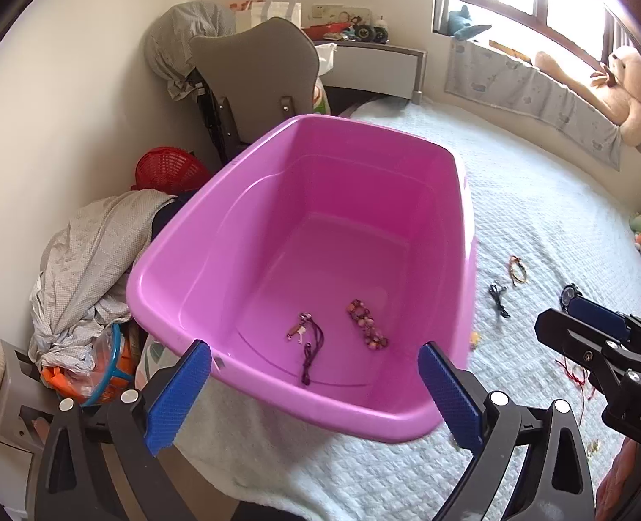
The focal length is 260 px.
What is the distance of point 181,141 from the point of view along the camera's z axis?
40.83 inches

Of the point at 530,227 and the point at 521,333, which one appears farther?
the point at 530,227

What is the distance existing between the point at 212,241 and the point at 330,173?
23.3cm

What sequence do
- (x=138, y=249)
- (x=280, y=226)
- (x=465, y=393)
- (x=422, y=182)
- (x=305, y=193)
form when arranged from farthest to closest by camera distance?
(x=138, y=249) → (x=305, y=193) → (x=280, y=226) → (x=422, y=182) → (x=465, y=393)

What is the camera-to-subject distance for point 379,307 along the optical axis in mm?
363

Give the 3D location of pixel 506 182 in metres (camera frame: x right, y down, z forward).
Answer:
(0.553, -0.238, 0.600)

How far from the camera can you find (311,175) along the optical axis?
0.414 m

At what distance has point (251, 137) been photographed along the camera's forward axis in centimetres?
88.5

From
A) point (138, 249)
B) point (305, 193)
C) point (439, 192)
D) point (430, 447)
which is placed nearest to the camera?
point (430, 447)

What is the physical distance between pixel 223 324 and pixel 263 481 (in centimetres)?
20.3

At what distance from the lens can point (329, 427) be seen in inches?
4.53

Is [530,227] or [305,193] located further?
[530,227]

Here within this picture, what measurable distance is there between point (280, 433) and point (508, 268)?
47.8cm

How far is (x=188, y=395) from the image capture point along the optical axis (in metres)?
0.083

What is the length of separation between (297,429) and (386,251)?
11.94 inches

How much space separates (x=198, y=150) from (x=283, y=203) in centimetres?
109.4

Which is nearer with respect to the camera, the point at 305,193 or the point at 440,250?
the point at 440,250

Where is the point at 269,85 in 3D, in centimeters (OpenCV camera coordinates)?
(-15.3, -54.1, 65.8)

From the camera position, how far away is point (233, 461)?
0.221 metres

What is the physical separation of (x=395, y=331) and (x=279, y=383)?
24.4cm

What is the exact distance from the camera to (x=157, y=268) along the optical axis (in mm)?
185

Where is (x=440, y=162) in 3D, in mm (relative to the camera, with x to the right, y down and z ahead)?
(167, -138, 317)

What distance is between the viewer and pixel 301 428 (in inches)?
10.10
